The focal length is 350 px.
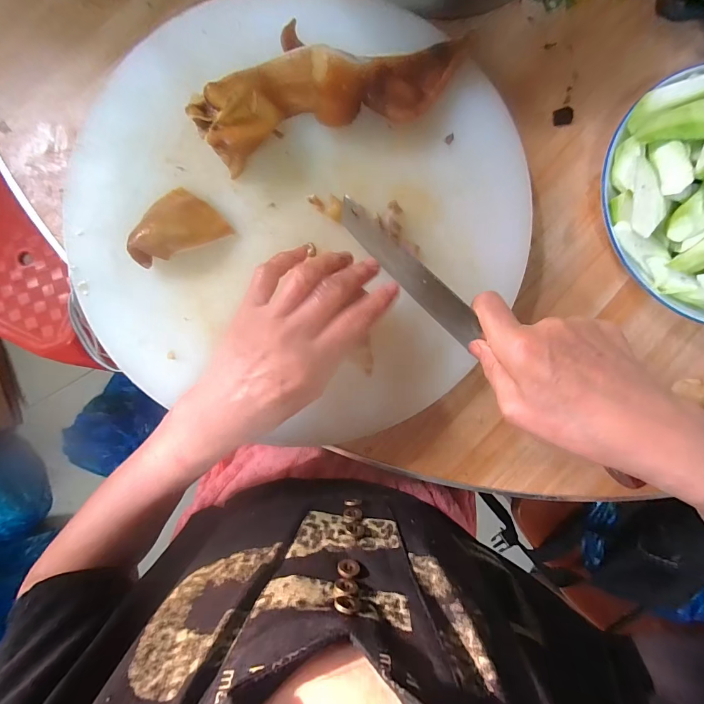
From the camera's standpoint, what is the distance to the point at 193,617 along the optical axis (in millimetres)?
211

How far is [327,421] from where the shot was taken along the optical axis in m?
0.31

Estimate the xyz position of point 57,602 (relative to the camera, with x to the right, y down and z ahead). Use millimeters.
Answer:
(-205, 175, 247)

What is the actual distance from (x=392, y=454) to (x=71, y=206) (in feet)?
1.22

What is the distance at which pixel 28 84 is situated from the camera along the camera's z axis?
0.35m

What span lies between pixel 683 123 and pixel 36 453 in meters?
1.50

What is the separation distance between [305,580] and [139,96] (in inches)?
16.51

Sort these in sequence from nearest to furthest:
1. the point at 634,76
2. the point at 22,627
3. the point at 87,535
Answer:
the point at 22,627
the point at 87,535
the point at 634,76

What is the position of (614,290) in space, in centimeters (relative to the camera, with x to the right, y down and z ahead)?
(26.2, -6.2, 35.4)

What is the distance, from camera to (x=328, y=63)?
27.3 centimetres

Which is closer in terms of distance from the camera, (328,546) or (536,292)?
(328,546)

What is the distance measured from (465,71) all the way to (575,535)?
29.14 inches

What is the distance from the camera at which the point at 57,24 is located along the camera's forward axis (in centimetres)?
35.7

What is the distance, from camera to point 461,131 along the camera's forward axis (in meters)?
0.32

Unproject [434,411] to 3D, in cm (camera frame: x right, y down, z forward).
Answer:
(8.1, 5.8, 34.8)

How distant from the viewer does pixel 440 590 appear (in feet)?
0.75

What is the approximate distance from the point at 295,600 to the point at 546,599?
0.26 metres

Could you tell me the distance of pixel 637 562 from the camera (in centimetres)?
56.1

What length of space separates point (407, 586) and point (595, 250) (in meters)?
0.35

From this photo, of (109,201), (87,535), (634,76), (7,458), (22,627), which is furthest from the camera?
(7,458)

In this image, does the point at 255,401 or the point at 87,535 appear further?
the point at 87,535

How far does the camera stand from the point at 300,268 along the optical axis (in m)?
0.24

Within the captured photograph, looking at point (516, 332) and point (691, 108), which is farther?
point (691, 108)
